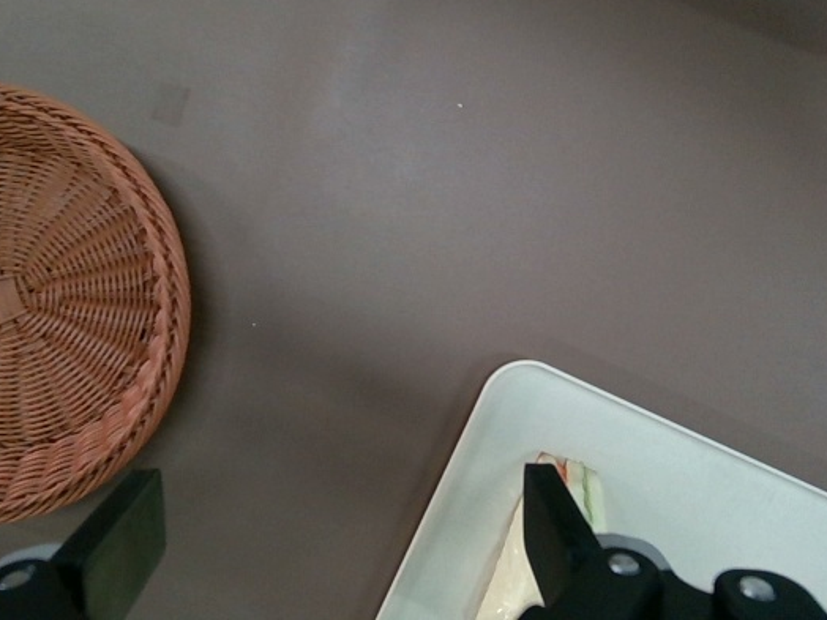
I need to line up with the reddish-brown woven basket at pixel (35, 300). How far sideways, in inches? Around 9.5 inches to the left.
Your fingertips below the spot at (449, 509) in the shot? No.
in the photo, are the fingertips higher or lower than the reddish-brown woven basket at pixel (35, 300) In the photo, the fingertips appear lower than the reddish-brown woven basket at pixel (35, 300).
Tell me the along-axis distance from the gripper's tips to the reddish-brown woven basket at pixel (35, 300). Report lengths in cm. Something like 28.0 centimeters.
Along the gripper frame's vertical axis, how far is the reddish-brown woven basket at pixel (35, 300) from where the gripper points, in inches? Move 1.2 inches down.
